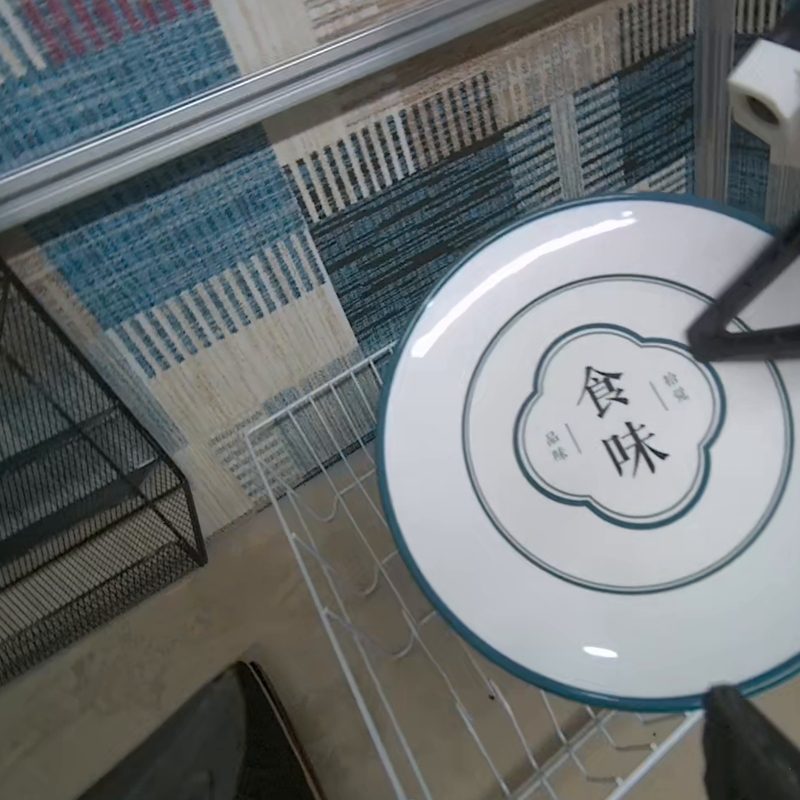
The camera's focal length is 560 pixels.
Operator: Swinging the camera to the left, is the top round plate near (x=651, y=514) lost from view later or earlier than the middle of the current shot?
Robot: earlier
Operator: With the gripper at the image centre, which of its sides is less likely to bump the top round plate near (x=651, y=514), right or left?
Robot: left
